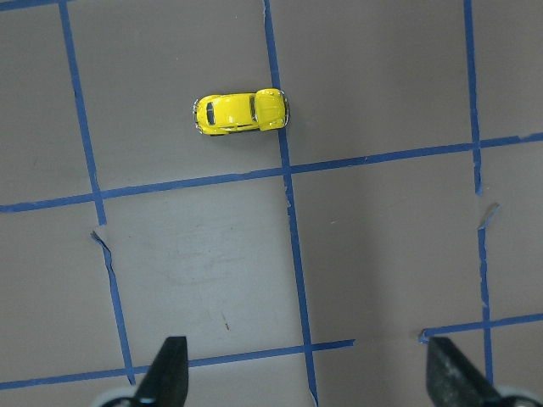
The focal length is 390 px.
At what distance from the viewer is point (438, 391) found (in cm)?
13.4

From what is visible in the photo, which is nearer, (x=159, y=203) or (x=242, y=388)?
(x=159, y=203)

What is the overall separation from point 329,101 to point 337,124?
0.097 feet

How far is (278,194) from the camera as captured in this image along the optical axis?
1.649ft

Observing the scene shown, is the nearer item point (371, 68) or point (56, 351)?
point (371, 68)

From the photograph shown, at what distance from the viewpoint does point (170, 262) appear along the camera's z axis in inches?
20.11

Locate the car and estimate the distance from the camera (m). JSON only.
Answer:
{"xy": [242, 112], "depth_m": 0.451}

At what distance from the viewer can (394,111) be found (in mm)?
491

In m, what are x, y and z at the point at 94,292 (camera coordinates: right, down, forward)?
(-0.234, 0.114, 0.514)

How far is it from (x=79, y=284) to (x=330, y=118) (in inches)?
15.27

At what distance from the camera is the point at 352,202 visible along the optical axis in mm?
505

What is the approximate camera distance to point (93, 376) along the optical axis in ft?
1.735

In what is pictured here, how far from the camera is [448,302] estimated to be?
0.523m

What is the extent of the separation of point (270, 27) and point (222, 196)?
8.45 inches

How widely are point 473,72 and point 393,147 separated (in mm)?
133

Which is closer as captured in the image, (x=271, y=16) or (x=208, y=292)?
(x=271, y=16)

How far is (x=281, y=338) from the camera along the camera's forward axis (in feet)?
1.726

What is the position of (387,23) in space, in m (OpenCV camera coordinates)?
(0.138, -0.221, 0.477)
